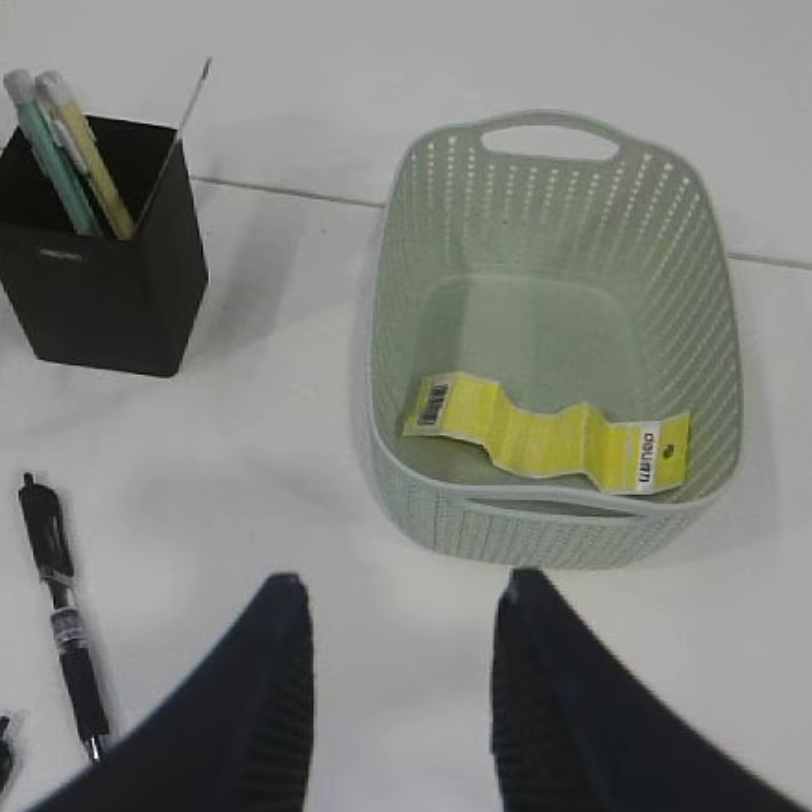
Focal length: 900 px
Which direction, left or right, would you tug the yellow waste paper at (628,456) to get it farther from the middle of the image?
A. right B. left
A.
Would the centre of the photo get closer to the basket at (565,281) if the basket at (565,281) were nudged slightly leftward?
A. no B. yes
B.
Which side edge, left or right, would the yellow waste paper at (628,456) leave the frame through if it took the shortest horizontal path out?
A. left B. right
B.
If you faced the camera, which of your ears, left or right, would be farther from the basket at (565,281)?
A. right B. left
A.
